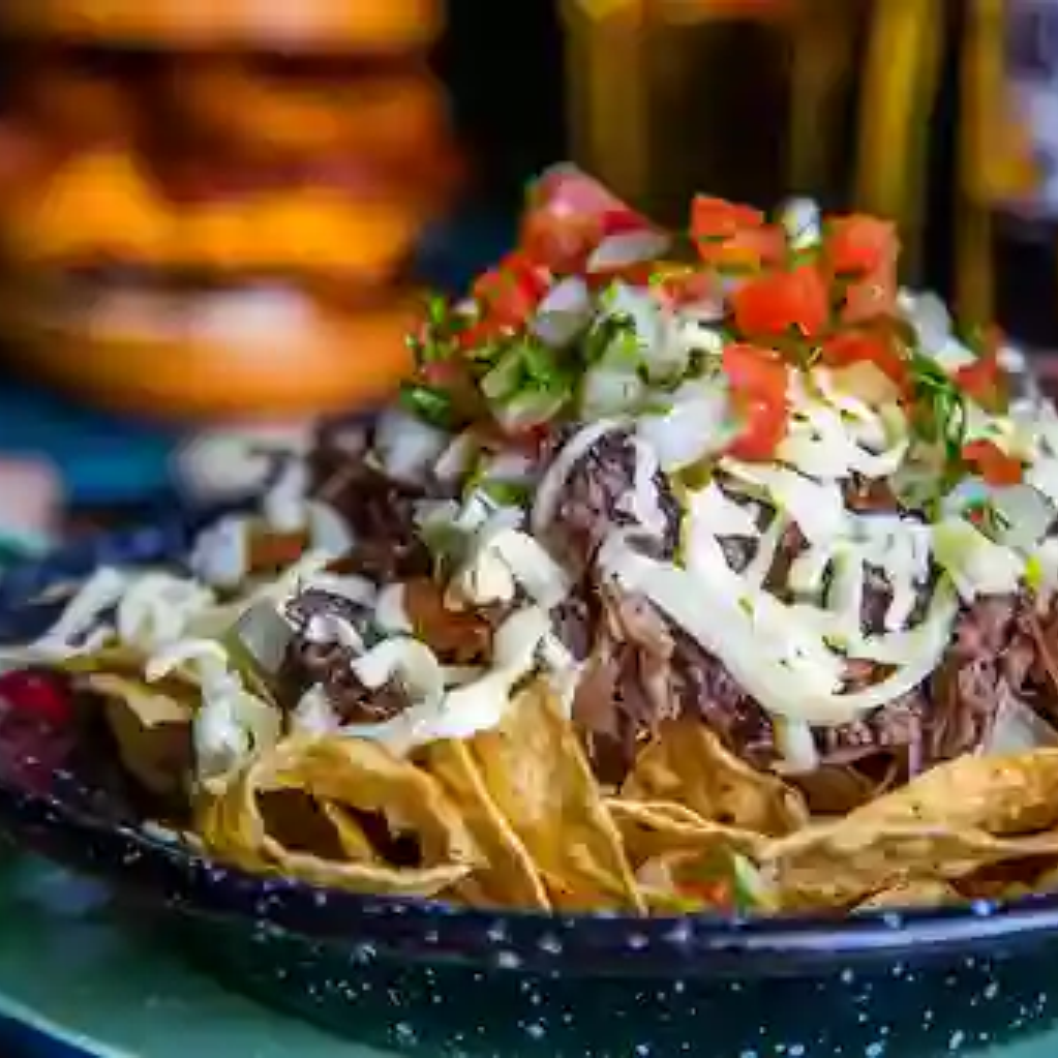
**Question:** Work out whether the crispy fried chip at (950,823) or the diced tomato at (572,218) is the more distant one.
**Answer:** the diced tomato

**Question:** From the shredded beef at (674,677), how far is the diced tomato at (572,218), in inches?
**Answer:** 3.9in

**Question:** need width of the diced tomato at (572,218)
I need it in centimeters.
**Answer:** 1.7cm

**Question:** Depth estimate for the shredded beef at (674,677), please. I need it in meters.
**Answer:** 0.543m

